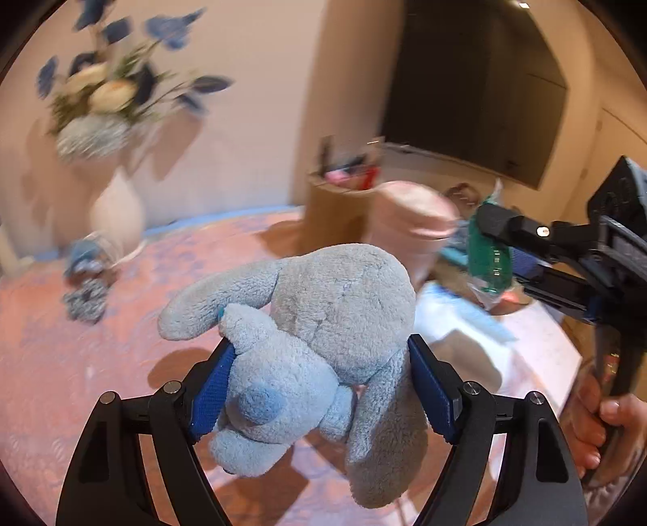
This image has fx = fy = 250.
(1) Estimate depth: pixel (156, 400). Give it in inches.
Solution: approximately 2.4 inches
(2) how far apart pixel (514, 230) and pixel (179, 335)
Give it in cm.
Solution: approximately 16.4 centimetres
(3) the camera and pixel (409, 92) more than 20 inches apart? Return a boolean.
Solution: false
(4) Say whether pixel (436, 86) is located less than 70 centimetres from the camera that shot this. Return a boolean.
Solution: true
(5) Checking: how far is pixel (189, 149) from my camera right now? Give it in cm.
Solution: approximately 31.7 centimetres
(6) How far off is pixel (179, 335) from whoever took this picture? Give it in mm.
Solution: approximately 100 millimetres
